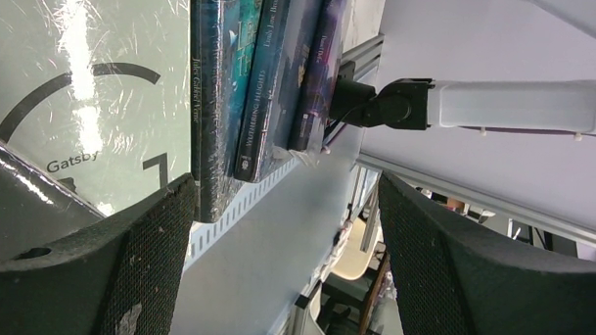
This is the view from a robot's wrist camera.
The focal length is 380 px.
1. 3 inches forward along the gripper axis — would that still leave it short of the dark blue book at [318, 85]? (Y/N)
Y
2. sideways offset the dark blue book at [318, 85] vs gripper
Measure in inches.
That's 1.2 inches right.
